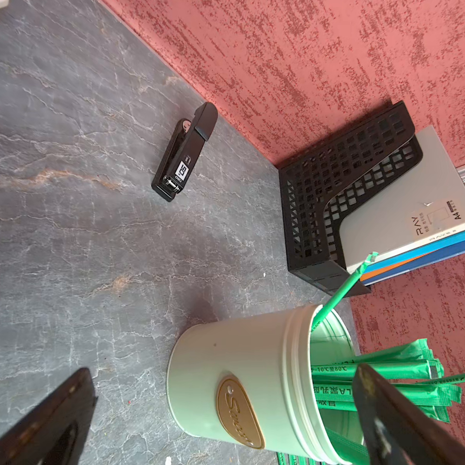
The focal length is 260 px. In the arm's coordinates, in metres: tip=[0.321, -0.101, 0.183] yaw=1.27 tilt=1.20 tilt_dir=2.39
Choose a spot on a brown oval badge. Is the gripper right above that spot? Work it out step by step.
Brown oval badge: pixel (237, 417)
Where the gripper would land: (50, 385)
Offset right in the image ≈ 0.113 m
Offset up in the image ≈ -0.020 m
Image right, in the arm's axes = (cos(yaw), sin(yaw)) = (cos(1.27), sin(1.27)) = (0.296, 0.955)
Image up, in the arm's axes = (-sin(yaw), cos(yaw)) = (-0.955, 0.296)
Move = offset right × image right + offset up × image up = 0.113 × (0.296, 0.955) + (-0.020) × (-0.955, 0.296) = (0.053, 0.102) m
New position = tip + move = (0.321, -0.101) + (0.053, 0.102) = (0.374, 0.001) m
Length of the move = √(0.053² + 0.102²) = 0.115 m
Lined up (within 0.02 m)? 0.115 ≥ 0.02, so no
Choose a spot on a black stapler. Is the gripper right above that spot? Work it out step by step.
Black stapler: pixel (191, 134)
Where the gripper would land: (50, 385)
Offset right in the image ≈ 0.070 m
Offset up in the image ≈ 0.271 m
Image right, in the arm's axes = (cos(yaw), sin(yaw)) = (cos(1.27), sin(1.27)) = (0.296, 0.955)
Image up, in the arm's axes = (-sin(yaw), cos(yaw)) = (-0.955, 0.296)
Move = offset right × image right + offset up × image up = 0.070 × (0.296, 0.955) + 0.271 × (-0.955, 0.296) = (-0.238, 0.147) m
New position = tip + move = (0.321, -0.101) + (-0.238, 0.147) = (0.083, 0.046) m
Length of the move = √((-0.238)² + 0.147²) = 0.280 m
Lined up (within 0.02 m)? 0.280 ≥ 0.02, so no
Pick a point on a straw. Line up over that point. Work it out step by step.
Straw: pixel (328, 309)
Where the gripper would land: (50, 385)
Offset right in the image ≈ 0.147 m
Offset up in the image ≈ 0.054 m
Image right, in the arm's axes = (cos(yaw), sin(yaw)) = (cos(1.27), sin(1.27)) = (0.296, 0.955)
Image up, in the arm's axes = (-sin(yaw), cos(yaw)) = (-0.955, 0.296)
Move = offset right × image right + offset up × image up = 0.147 × (0.296, 0.955) + 0.054 × (-0.955, 0.296) = (-0.008, 0.156) m
New position = tip + move = (0.321, -0.101) + (-0.008, 0.156) = (0.313, 0.055) m
Length of the move = √((-0.008)² + 0.156²) = 0.156 m
Already lined up (within 0.02 m)? 0.156 ≥ 0.02, so no
